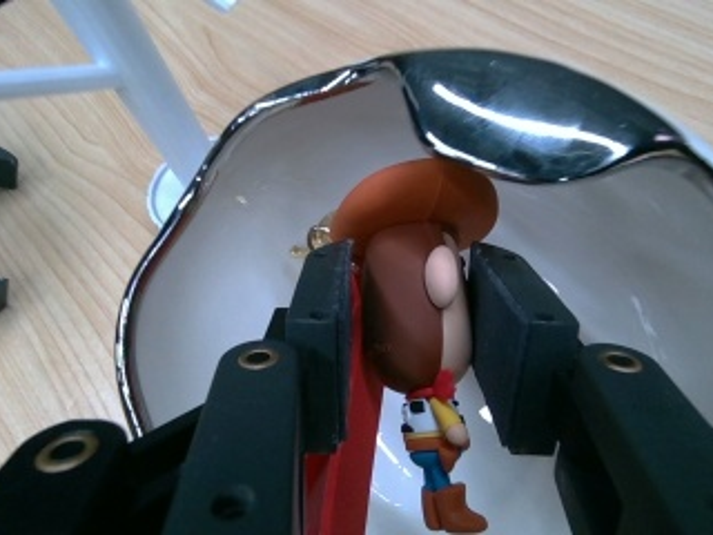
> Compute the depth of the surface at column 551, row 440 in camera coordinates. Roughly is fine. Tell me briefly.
Maybe 0.08 m.
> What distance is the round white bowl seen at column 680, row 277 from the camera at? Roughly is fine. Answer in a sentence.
The camera is 0.09 m from the round white bowl seen at column 680, row 277.
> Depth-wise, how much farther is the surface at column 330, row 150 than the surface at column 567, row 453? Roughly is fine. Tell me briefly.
Roughly 0.04 m.
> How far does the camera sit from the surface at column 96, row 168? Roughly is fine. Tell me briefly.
0.26 m or so.
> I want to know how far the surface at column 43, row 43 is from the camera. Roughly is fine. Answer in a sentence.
I'd estimate 0.32 m.
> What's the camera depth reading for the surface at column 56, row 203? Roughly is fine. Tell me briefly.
Roughly 0.25 m from the viewpoint.
